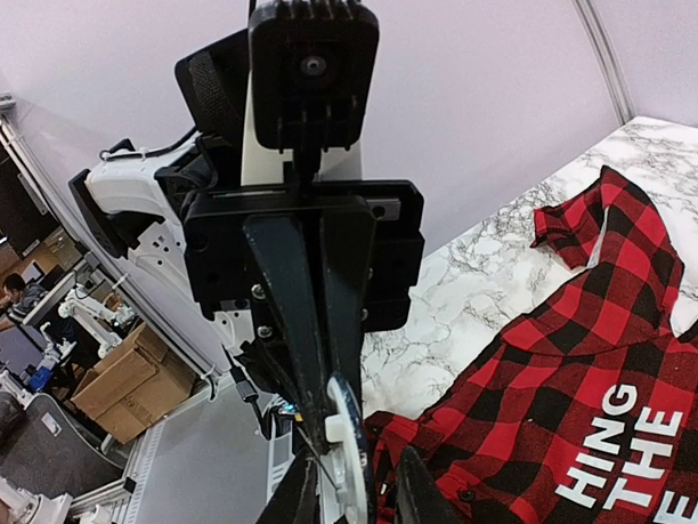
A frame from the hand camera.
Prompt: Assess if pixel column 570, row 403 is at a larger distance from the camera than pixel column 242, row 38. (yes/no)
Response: Yes

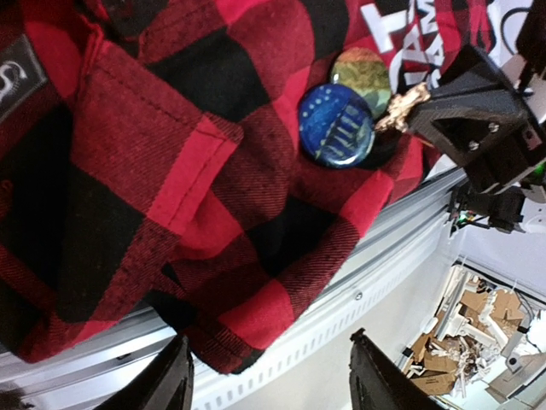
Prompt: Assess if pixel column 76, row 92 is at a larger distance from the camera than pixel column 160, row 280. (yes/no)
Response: No

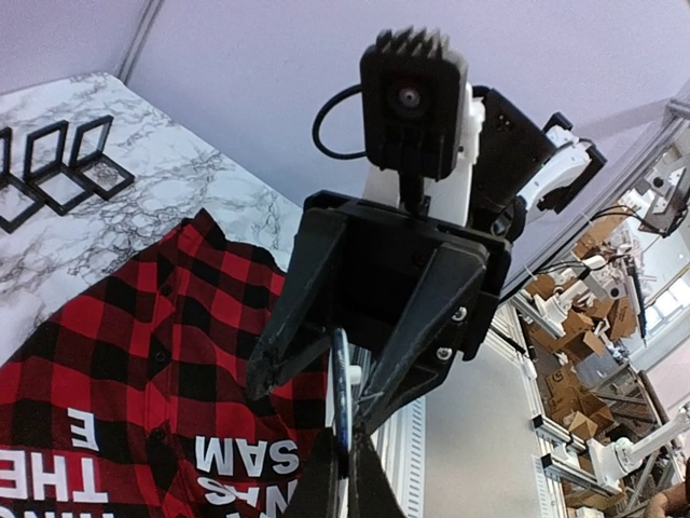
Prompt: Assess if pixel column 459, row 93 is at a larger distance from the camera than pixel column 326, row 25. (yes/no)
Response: No

